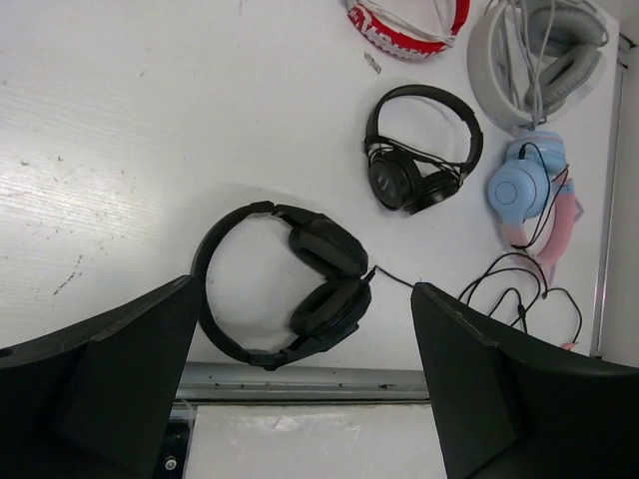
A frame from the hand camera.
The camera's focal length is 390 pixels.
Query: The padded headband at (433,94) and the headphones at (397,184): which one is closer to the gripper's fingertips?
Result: The headphones
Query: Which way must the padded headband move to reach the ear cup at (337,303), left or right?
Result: Left
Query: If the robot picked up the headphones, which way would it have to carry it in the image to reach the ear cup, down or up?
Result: Down
